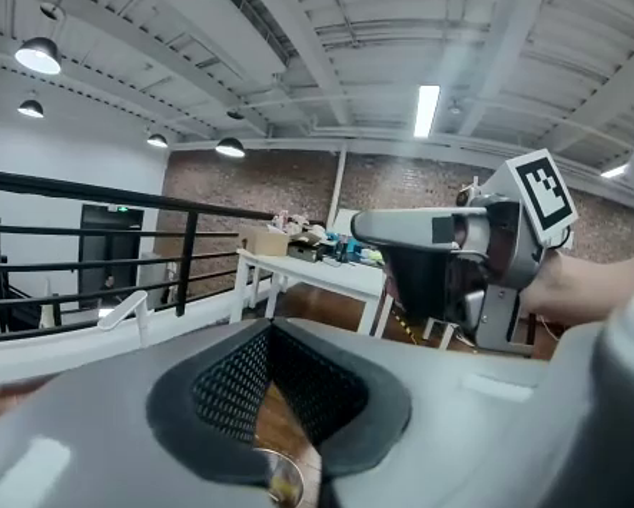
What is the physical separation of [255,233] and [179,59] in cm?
292.9

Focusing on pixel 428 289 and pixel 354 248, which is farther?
pixel 354 248

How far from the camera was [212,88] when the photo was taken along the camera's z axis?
2.472 m

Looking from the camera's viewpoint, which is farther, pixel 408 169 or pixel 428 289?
pixel 408 169

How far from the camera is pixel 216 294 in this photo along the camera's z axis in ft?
5.969

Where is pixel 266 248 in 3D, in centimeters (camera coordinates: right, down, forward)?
(-28.3, -2.9, 121.8)

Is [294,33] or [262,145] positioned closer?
[294,33]

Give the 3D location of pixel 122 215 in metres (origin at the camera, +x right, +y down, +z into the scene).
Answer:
(-5.458, -0.914, 4.505)

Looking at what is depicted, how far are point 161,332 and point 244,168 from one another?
4305 millimetres

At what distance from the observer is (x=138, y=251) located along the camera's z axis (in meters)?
5.290

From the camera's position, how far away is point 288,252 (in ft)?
4.440

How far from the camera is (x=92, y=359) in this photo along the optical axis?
30.37 inches

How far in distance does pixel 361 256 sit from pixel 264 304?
1182 millimetres

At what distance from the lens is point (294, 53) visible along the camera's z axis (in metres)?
1.955

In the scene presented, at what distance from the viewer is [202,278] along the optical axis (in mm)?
1583

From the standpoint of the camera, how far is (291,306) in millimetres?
2478

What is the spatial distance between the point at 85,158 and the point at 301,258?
555.8 cm
